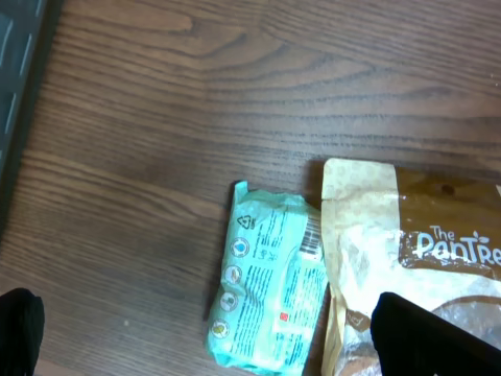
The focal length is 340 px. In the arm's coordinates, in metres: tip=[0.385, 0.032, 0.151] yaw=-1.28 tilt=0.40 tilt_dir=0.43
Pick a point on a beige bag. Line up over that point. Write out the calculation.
Beige bag: pixel (429, 234)
Where the gripper would land: (213, 222)
Offset right in the picture ≈ 0.127 m
Offset up in the picture ≈ 0.003 m
Picture right, in the arm's axes = (cos(yaw), sin(yaw)) = (cos(-1.28), sin(-1.28)) = (0.287, -0.958)
Picture up, in the arm's axes = (-sin(yaw), cos(yaw)) = (0.958, 0.287)
Move = offset right × picture right + offset up × picture up = 0.127 × (0.287, -0.958) + 0.003 × (0.958, 0.287) = (0.039, -0.121) m
Target = tip + move = (0.385, 0.032) + (0.039, -0.121) = (0.424, -0.089) m
Distance to move = √(0.039² + (-0.121)²) = 0.127 m
Already lined up (within 0.02 m)? 0.127 ≥ 0.02, so no
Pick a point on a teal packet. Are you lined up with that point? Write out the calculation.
Teal packet: pixel (267, 304)
Where the gripper would land: (213, 222)
Offset right in the picture ≈ 0.037 m
Offset up in the picture ≈ -0.050 m
Picture right, in the arm's axes = (cos(yaw), sin(yaw)) = (cos(-1.28), sin(-1.28)) = (0.287, -0.958)
Picture up, in the arm's axes = (-sin(yaw), cos(yaw)) = (0.958, 0.287)
Move = offset right × picture right + offset up × picture up = 0.037 × (0.287, -0.958) + (-0.050) × (0.958, 0.287) = (-0.037, -0.050) m
Target = tip + move = (0.385, 0.032) + (-0.037, -0.050) = (0.348, -0.018) m
Distance to move = √((-0.037)² + (-0.050)²) = 0.062 m
Lined up (within 0.02 m)? 0.062 ≥ 0.02, so no
